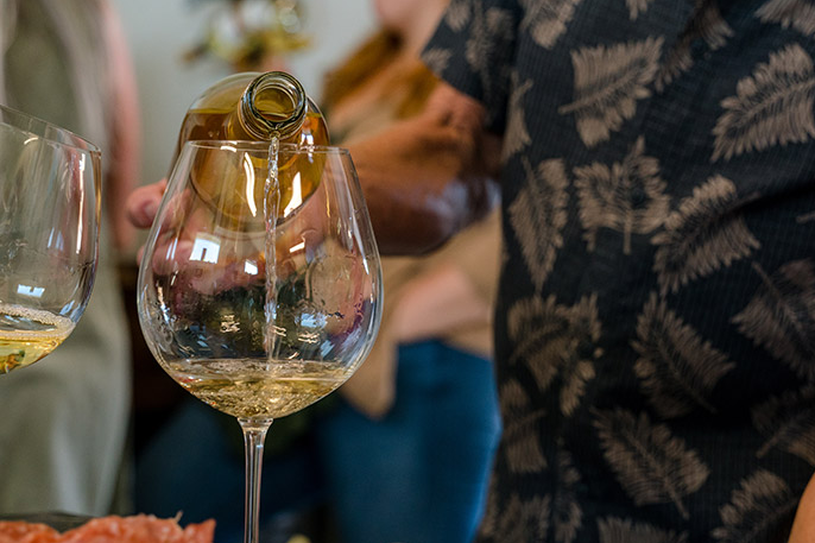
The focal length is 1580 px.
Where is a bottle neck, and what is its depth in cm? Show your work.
Pixel: (273, 106)
Opposite edges: (250, 132), (296, 79)
Size in pixels = sqrt((296 - 250)^2 + (132 - 79)^2) = 70 px
Real size: about 2.8 cm
Distance from the camera = focal length * real size / size in pixels = 1580 * 2.8 / 70 = 63.2 cm
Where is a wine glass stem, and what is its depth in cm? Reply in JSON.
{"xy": [252, 490], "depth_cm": 58.7}
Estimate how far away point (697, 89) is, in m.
0.84
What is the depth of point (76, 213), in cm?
61.2
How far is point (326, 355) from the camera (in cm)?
59.7
